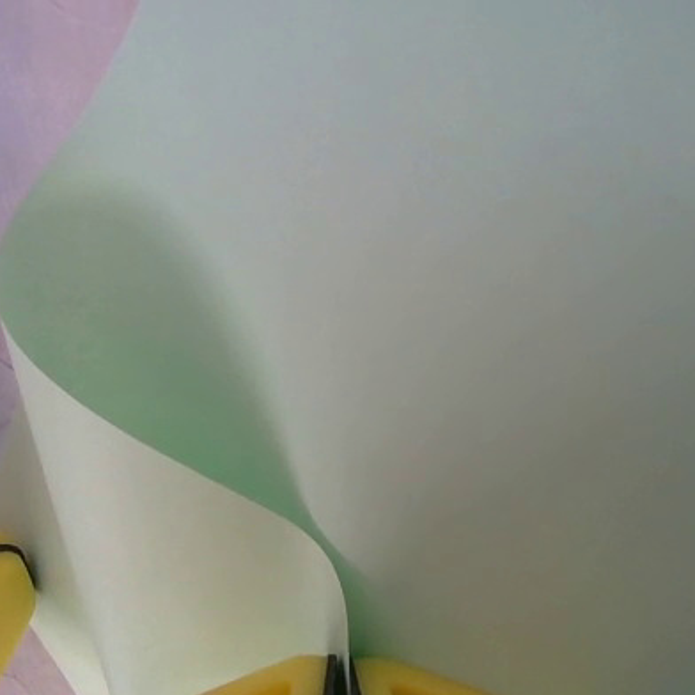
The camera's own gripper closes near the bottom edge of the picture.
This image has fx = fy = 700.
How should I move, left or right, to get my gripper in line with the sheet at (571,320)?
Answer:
Right.
